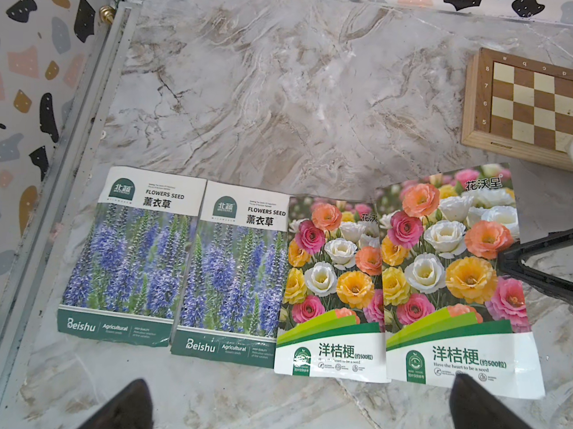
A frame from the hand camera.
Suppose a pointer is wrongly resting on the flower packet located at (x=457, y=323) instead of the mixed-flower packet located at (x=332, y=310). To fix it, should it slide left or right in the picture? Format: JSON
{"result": "left"}
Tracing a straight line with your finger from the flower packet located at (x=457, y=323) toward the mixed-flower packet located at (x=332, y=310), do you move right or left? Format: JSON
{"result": "left"}
